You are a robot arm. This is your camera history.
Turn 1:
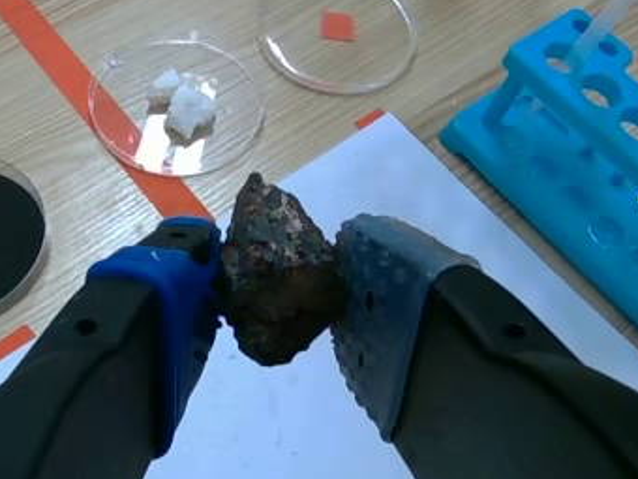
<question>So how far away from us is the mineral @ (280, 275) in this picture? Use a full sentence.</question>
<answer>The mineral @ (280, 275) has a depth from the camera of 13.4 cm.</answer>
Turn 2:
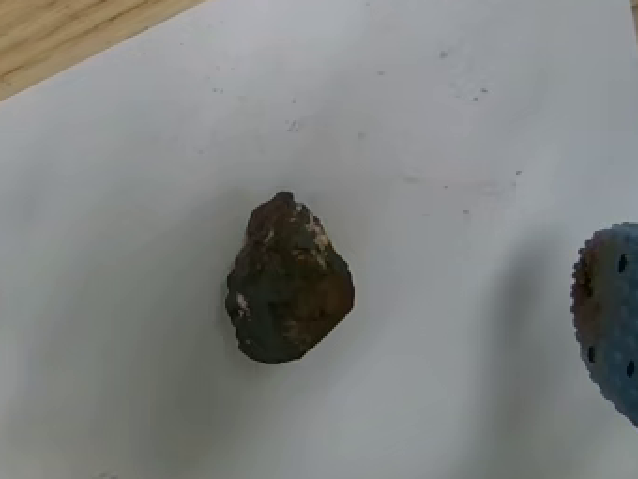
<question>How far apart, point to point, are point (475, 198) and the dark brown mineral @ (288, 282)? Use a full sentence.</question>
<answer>Taking depth into account, point (475, 198) and the dark brown mineral @ (288, 282) are 4.3 cm apart.</answer>
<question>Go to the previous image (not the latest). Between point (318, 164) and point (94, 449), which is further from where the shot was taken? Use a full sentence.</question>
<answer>Given point (94, 449) and point (318, 164), the farther one from the lens is point (318, 164).</answer>
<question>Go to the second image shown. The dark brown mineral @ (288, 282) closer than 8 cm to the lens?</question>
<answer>no</answer>
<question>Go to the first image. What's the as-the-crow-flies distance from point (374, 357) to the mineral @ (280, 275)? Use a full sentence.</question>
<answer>Point (374, 357) and the mineral @ (280, 275) are 2.2 cm apart.</answer>
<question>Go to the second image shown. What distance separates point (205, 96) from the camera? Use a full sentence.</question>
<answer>The camera sees point (205, 96) at a depth of 12.0 cm.</answer>
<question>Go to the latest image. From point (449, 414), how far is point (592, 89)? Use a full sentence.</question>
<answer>distance from point (449, 414) to point (592, 89) is roughly 6.8 cm</answer>
